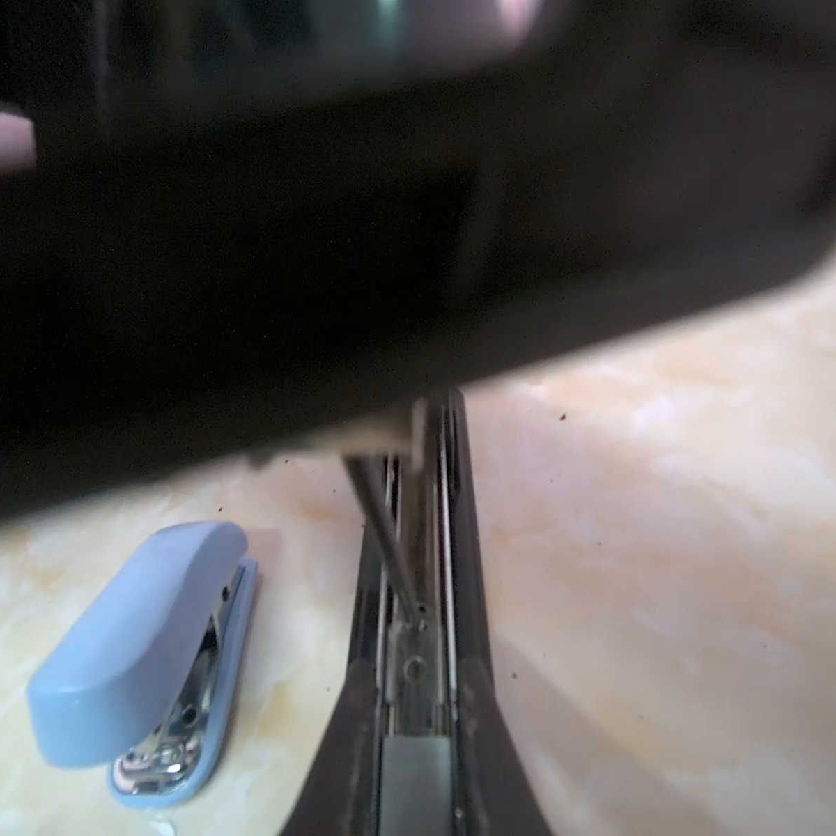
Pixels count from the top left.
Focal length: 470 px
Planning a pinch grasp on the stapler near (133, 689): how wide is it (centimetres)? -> Approximately 4.1 centimeters.
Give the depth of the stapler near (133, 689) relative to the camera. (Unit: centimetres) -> Approximately 9.4 centimeters.
